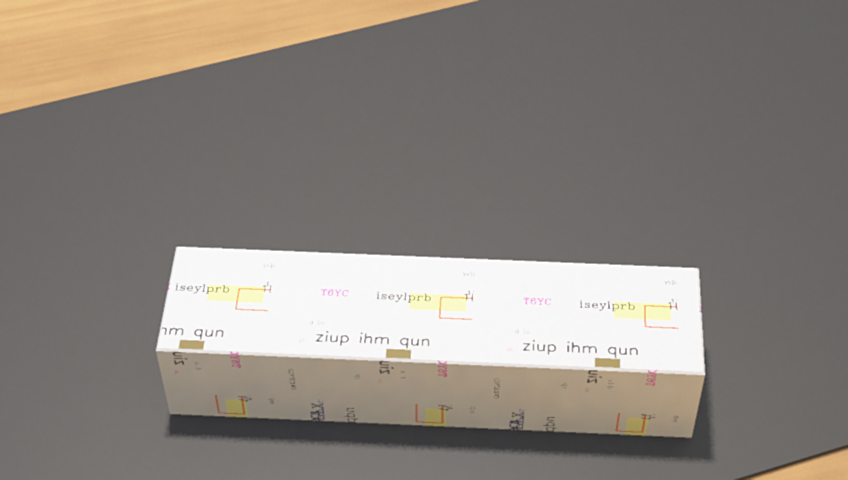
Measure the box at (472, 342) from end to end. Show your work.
Physical size ~ 18.6 cm
Endpoints: (160, 329), (703, 353)
Size in pixels = sqrt((703 - 160)**2 + (353 - 329)**2) = 544 px
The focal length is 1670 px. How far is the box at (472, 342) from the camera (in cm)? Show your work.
Depth = focal length * physical size / size in pixels = 1670 * 18.6 / 544 = 57.1 cm
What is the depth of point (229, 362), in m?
0.575
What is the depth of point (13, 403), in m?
0.606
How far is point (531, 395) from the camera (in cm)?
57.9
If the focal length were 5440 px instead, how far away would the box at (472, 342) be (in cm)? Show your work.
Depth = focal length * physical size / size in pixels = 5440 * 18.6 / 544 = 186.0 cm
